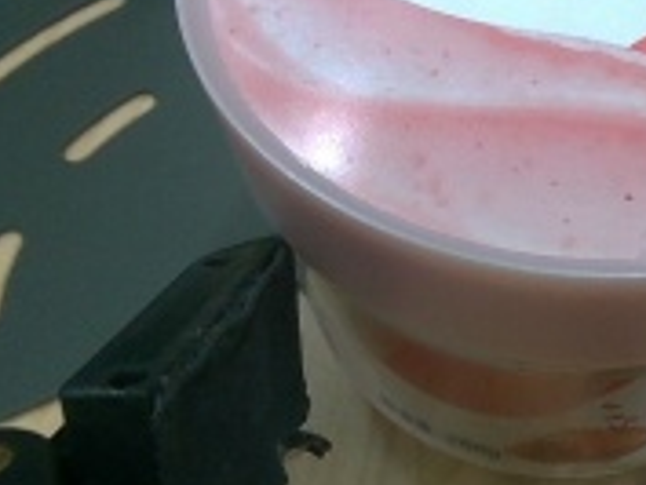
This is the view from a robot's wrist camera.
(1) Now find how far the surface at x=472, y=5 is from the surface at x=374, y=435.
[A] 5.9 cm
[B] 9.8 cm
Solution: [B] 9.8 cm
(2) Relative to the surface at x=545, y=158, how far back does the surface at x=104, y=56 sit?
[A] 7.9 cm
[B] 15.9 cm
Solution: [B] 15.9 cm
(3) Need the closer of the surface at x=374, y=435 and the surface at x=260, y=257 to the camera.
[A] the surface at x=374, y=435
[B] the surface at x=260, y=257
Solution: [B] the surface at x=260, y=257
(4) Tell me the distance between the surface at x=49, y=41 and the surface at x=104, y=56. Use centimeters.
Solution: 1.8 cm
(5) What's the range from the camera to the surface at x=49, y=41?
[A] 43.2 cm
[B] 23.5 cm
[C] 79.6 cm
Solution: [B] 23.5 cm
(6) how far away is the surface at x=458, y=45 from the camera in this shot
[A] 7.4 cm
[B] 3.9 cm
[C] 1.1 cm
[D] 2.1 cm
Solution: [A] 7.4 cm
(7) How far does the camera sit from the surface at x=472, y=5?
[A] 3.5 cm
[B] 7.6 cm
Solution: [B] 7.6 cm
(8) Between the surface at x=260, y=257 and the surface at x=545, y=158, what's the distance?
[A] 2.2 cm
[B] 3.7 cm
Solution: [B] 3.7 cm
